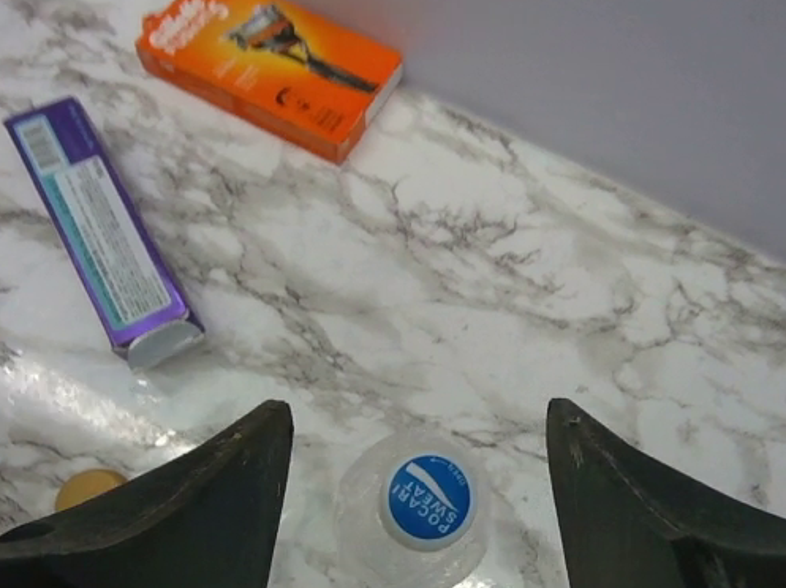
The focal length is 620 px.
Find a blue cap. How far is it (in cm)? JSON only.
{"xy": [429, 503], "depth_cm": 18.0}
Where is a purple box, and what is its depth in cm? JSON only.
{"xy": [151, 323], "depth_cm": 36.9}
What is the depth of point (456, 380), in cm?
41.9
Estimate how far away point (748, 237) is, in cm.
47.9
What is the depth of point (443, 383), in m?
0.418
